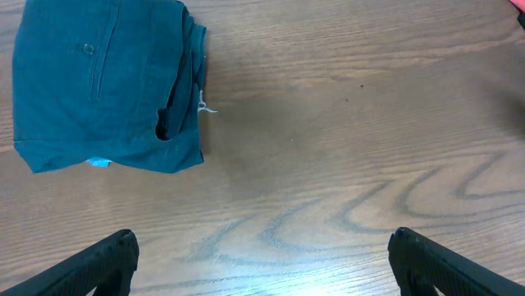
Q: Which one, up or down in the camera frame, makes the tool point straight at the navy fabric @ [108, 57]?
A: In the picture, up.
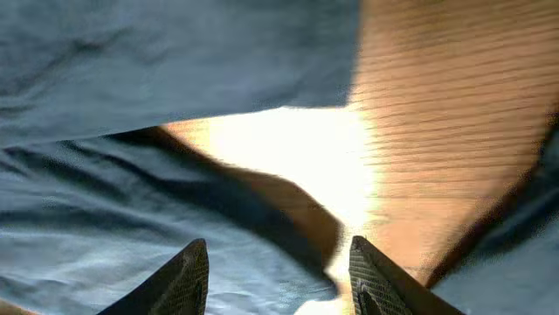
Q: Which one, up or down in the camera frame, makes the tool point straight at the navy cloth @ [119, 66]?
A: In the picture, up.
